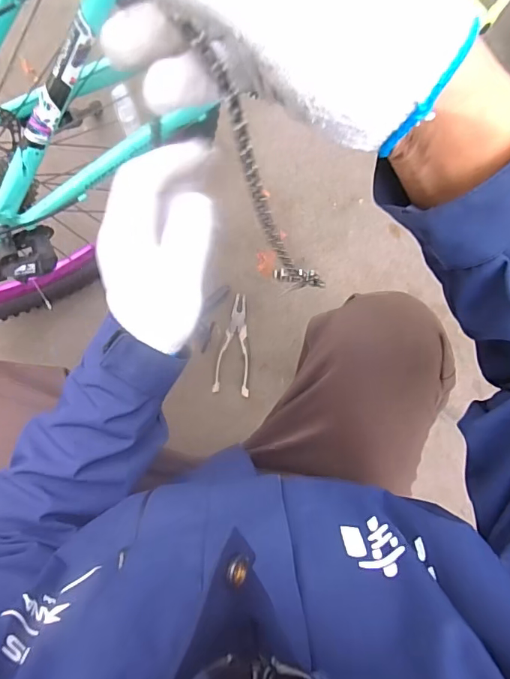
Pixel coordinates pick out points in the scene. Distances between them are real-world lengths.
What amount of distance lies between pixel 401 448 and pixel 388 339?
11.7cm

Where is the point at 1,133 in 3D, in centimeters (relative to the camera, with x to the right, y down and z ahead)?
(-31.0, -25.3, 55.3)

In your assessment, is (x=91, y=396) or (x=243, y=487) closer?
(x=243, y=487)

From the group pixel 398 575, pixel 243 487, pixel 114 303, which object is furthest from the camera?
pixel 114 303

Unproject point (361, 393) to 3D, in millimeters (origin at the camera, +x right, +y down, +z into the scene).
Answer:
(104, 53, 441)

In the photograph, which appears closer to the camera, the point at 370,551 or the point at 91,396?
the point at 370,551

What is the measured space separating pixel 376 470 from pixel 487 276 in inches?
11.02

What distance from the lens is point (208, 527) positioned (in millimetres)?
277

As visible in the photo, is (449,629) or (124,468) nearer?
(449,629)

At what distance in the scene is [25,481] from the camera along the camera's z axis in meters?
0.354

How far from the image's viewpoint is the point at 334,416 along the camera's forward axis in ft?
1.468

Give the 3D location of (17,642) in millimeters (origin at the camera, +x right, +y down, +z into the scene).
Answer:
(-129, 165, 246)

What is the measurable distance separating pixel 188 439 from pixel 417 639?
0.724 meters

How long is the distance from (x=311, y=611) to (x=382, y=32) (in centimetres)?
25.5

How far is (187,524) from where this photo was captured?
0.937 feet

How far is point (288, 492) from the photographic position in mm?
315

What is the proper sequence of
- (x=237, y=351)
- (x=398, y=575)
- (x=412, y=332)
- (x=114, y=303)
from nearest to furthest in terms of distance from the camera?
(x=398, y=575) → (x=114, y=303) → (x=412, y=332) → (x=237, y=351)

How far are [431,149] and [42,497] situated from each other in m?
0.351

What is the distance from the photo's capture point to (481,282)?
233mm

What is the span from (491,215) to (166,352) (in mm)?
235

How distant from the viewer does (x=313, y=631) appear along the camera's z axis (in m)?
0.214

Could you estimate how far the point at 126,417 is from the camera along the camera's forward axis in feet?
1.181

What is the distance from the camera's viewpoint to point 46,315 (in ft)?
2.767
